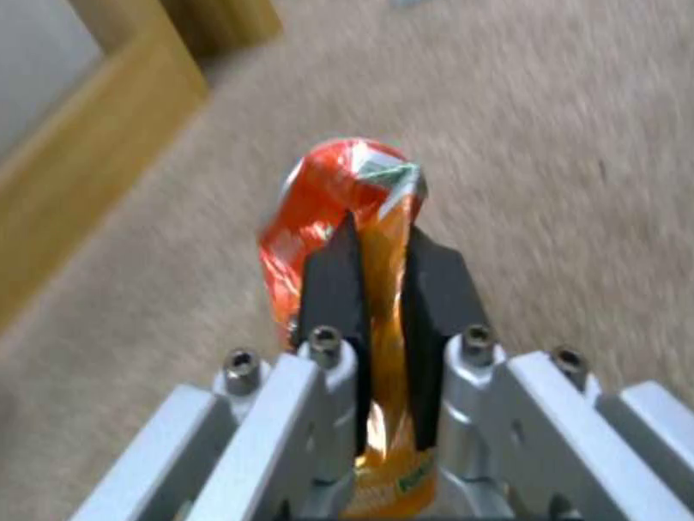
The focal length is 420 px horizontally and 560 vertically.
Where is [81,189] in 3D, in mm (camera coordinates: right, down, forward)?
(-327, -66, 502)

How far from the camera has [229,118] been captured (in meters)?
0.49

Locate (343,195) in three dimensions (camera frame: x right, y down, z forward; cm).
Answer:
(-0.1, -1.6, 13.7)

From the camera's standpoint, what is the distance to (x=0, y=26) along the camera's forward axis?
35.60 inches

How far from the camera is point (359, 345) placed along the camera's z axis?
92 millimetres

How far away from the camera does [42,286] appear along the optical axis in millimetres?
489

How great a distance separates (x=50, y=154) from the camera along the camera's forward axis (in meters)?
0.48

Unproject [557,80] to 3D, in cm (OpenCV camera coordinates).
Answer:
(12.7, -8.2, 25.1)

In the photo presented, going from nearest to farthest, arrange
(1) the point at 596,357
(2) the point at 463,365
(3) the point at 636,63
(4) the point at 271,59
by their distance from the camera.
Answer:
(2) the point at 463,365
(1) the point at 596,357
(3) the point at 636,63
(4) the point at 271,59

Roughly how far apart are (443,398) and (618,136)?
0.570 feet

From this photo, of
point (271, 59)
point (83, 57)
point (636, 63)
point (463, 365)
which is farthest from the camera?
point (83, 57)

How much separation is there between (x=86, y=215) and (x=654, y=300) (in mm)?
566

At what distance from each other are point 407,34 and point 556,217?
0.803 ft

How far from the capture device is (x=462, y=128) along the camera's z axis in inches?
10.79

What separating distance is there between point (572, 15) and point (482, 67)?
0.06 metres

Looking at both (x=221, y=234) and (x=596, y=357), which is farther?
(x=221, y=234)

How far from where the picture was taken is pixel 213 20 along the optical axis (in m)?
0.64

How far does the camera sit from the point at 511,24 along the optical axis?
1.017 ft

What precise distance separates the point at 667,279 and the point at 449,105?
0.17 meters

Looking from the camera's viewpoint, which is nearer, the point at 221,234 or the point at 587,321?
the point at 587,321

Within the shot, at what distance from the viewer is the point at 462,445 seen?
9.2 centimetres

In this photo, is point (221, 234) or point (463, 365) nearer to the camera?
point (463, 365)

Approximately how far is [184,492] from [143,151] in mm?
547
